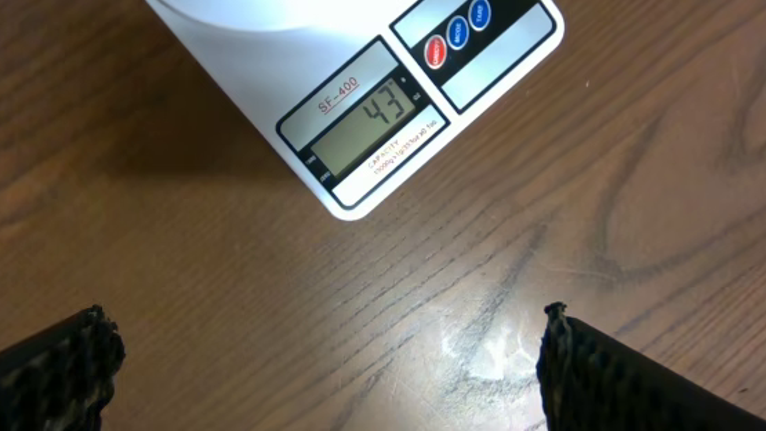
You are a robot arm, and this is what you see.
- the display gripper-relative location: 2.4 centimeters right, 0.8 centimeters up, 13.9 centimeters forward
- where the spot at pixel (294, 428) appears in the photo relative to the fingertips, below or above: below
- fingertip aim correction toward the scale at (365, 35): 1.5 centimeters right, 4.1 centimeters up
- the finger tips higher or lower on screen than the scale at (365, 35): lower
